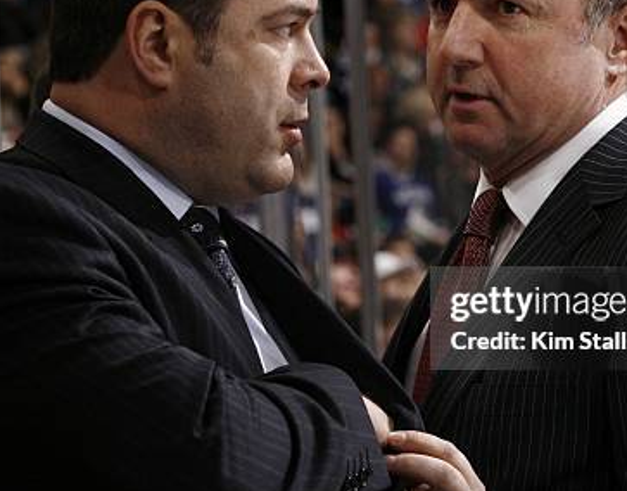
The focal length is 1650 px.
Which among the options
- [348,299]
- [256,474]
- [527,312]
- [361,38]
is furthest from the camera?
[348,299]

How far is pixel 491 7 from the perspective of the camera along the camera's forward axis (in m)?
2.09

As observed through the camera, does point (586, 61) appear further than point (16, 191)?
Yes

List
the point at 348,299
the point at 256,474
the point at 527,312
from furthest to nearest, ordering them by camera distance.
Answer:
the point at 348,299
the point at 527,312
the point at 256,474

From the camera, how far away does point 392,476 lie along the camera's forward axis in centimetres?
161

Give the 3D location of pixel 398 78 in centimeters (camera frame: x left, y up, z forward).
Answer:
(-23, 46, 452)

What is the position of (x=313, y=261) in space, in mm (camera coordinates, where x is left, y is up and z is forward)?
(0, -39, 3968)

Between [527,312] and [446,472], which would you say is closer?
[446,472]

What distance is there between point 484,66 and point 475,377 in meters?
0.41

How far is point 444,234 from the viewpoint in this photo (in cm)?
424

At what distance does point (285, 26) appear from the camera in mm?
1665

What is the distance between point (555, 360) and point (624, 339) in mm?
93

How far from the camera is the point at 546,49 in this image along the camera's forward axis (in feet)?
6.77

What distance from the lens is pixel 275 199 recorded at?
320 centimetres

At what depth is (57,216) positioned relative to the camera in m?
1.47

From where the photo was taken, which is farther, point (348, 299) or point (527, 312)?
point (348, 299)

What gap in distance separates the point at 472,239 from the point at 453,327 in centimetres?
18

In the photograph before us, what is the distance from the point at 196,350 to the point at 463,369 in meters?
0.50

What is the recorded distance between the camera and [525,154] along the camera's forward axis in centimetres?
210

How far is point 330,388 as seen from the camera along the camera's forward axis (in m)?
1.53

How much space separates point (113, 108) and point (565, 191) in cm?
64

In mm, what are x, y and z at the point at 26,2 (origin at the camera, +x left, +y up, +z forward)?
(1268, 1073, 7258)

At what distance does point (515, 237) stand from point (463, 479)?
55 cm
